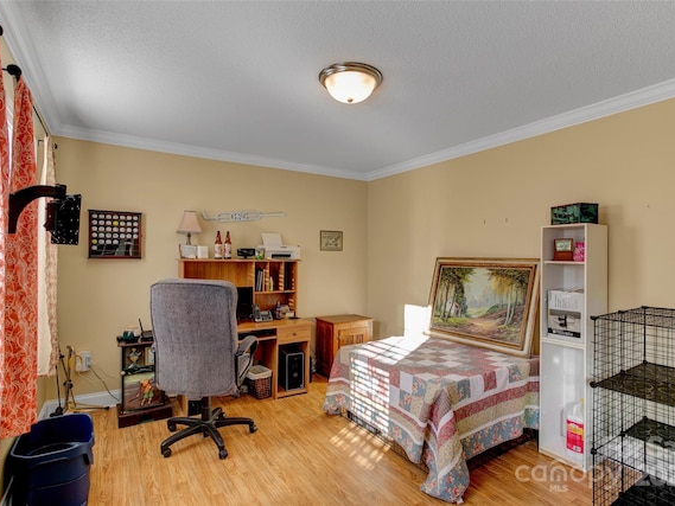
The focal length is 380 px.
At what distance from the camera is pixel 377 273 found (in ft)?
16.4

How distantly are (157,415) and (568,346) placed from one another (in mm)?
3358

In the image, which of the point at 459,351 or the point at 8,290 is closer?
the point at 8,290

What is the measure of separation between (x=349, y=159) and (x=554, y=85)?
7.62 ft

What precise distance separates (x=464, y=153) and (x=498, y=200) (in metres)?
0.65

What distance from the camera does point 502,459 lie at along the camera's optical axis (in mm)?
2698

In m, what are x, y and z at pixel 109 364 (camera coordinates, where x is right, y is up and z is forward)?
(-2.14, -1.05, 3.63)

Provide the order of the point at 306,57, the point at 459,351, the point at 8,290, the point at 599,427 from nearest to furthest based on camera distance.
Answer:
1. the point at 8,290
2. the point at 306,57
3. the point at 599,427
4. the point at 459,351

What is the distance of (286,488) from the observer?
7.74 feet

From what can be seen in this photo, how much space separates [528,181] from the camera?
3.30 m

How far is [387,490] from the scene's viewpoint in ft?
7.65

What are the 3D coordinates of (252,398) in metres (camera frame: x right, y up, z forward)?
(-0.85, -1.46, 3.82)

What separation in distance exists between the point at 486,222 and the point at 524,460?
2.03m

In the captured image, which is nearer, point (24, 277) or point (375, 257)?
point (24, 277)

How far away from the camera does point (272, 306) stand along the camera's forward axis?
14.3ft

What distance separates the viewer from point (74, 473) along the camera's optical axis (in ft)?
6.72

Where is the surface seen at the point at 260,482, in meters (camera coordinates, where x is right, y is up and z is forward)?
(-0.49, -1.46, 2.42)

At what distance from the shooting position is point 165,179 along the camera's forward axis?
3.88m

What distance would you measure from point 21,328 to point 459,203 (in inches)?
140

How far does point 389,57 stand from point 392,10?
0.41 meters

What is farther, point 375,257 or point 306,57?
point 375,257

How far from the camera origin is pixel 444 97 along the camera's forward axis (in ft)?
8.90

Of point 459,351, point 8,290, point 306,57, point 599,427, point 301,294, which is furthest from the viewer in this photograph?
point 301,294
